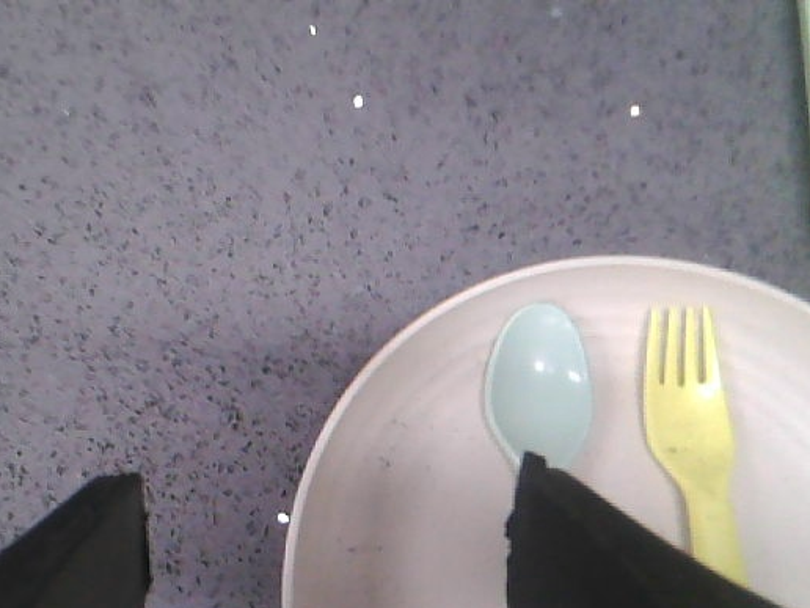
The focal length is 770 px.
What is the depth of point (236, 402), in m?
0.26
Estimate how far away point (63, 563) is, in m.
0.09
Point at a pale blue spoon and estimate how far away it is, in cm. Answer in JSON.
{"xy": [537, 388], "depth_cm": 24.5}
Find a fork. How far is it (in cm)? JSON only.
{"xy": [688, 428], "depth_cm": 24.3}
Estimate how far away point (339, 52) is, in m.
0.30
